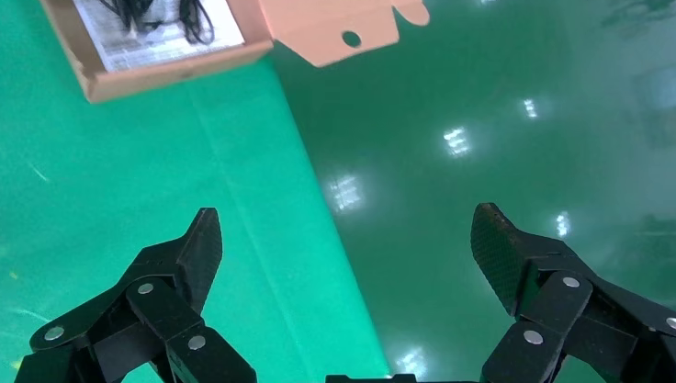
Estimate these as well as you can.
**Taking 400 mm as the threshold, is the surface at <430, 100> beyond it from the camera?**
yes

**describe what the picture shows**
Two black gripper fingers over a bright green sheet and a glossy dark green surface, with an open cardboard box holding paper and a black cord at the top left.

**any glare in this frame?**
Yes, several bright light reflections show on the shiny dark green surface.

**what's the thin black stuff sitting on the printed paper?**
a bundled black cord

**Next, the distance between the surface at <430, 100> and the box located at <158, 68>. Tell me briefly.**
397 mm or so.

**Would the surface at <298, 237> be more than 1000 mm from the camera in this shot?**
no

